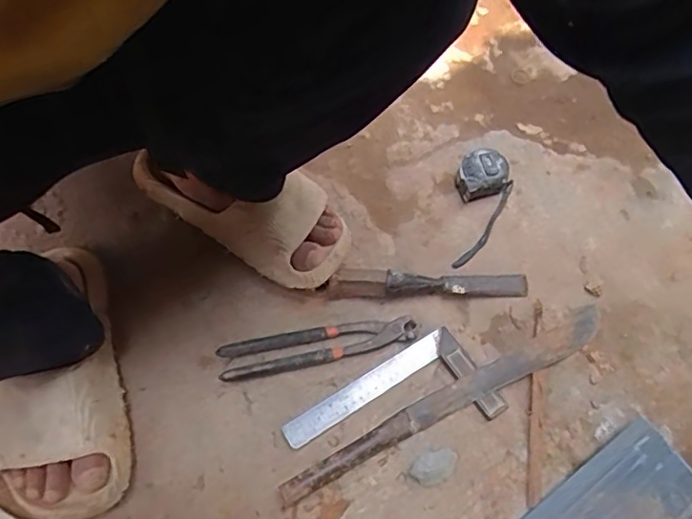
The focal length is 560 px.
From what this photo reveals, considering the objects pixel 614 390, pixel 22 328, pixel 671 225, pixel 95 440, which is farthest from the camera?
pixel 671 225

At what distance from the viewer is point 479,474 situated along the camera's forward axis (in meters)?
0.58

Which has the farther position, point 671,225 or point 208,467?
point 671,225

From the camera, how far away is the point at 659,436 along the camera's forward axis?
0.61m

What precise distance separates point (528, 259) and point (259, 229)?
1.103 feet

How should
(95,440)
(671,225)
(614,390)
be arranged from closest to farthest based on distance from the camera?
(95,440), (614,390), (671,225)

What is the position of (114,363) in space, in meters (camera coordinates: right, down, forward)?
(-0.250, 0.113, 0.605)

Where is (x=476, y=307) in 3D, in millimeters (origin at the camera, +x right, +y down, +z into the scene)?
(159, 59, 682)

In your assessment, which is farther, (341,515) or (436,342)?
(436,342)

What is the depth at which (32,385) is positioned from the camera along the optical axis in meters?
0.53

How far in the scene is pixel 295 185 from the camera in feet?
2.15

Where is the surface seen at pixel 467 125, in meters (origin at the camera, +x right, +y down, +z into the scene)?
(0.170, -0.188, 0.787)

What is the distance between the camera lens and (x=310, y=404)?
60.2 cm

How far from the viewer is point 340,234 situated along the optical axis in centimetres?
65.8

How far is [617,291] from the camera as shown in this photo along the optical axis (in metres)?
0.69

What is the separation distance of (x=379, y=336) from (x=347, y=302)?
0.06m

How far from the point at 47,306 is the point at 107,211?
0.21 meters

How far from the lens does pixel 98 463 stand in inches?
21.32

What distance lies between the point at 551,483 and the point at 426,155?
1.407 ft

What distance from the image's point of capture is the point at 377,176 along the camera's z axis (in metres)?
0.75

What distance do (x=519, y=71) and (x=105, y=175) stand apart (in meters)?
0.61

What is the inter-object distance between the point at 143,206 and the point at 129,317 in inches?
5.59

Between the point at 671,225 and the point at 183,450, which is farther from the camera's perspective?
the point at 671,225
